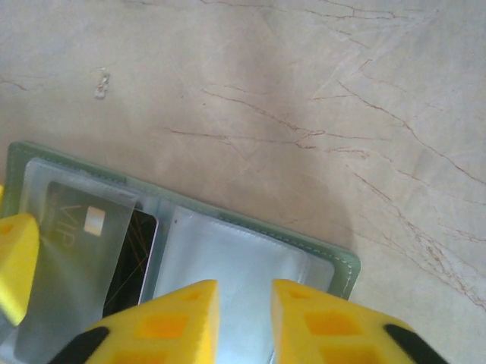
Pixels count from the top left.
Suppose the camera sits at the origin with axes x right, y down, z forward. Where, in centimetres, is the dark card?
(-4.5, 3.1, 12.3)
